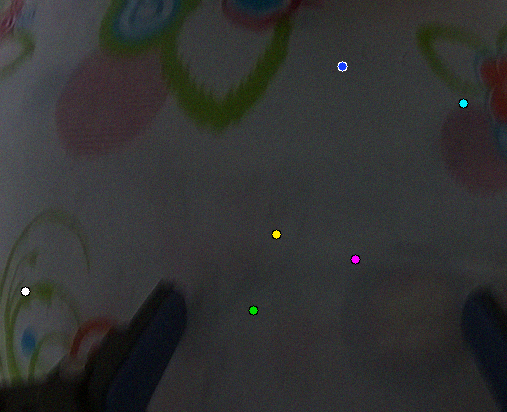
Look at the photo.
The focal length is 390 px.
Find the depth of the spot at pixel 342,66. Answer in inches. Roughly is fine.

About 6 in from the camera.

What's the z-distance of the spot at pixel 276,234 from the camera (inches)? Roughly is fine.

Its depth is about 5 in.

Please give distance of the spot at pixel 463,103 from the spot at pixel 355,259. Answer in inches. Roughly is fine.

Around 3 in.

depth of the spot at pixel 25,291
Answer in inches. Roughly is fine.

5 in, roughly.

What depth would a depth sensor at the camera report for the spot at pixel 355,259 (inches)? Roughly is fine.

Somewhere near 5 in.

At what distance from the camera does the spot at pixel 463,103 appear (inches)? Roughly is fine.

Its depth is about 5 in.

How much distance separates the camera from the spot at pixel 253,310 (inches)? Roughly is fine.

5 in from the camera.

